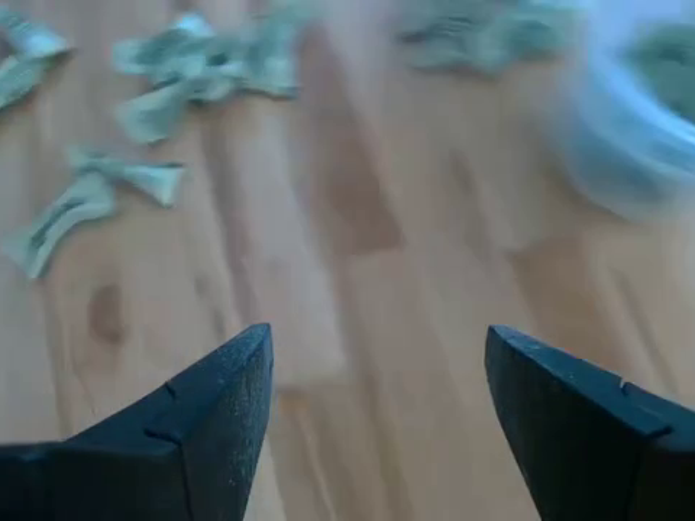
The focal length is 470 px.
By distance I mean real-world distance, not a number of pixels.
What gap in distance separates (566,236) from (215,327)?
179 millimetres

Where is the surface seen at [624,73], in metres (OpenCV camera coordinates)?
(0.111, -0.075, 0.189)

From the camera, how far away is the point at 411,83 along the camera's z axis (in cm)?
26.3

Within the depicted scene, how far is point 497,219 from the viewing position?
0.24m

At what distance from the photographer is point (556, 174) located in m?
0.24

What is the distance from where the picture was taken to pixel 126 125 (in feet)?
0.88

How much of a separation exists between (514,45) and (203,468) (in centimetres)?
26.3

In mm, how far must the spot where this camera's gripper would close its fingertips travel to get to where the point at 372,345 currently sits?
117

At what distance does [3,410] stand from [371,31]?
281mm

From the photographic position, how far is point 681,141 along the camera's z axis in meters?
0.17

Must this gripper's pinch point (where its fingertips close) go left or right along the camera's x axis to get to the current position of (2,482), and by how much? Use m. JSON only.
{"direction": "left", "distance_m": 0.036}

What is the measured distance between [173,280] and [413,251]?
0.403 feet

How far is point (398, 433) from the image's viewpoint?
0.695 ft

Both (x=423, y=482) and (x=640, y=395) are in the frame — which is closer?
(x=640, y=395)

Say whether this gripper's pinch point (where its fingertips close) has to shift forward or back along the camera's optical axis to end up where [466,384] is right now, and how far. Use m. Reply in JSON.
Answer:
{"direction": "forward", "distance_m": 0.107}

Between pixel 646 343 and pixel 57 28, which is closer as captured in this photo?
pixel 646 343

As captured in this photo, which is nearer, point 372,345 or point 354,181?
point 372,345

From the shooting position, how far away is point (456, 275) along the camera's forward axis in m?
0.23

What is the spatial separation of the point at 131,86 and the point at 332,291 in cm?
17.5

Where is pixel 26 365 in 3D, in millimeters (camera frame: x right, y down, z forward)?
(-161, 53, 232)

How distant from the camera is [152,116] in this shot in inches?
10.50

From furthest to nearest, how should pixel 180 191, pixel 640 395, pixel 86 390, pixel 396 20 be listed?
pixel 396 20 → pixel 180 191 → pixel 86 390 → pixel 640 395

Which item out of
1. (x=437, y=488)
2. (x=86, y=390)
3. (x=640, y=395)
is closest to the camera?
(x=640, y=395)

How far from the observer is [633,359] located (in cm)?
21.4

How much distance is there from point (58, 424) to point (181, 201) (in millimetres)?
125

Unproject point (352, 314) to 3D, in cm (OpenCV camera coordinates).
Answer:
(0.2, 2.6, 22.8)

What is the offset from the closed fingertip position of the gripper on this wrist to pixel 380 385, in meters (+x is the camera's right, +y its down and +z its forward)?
(0.006, 0.039, 0.109)
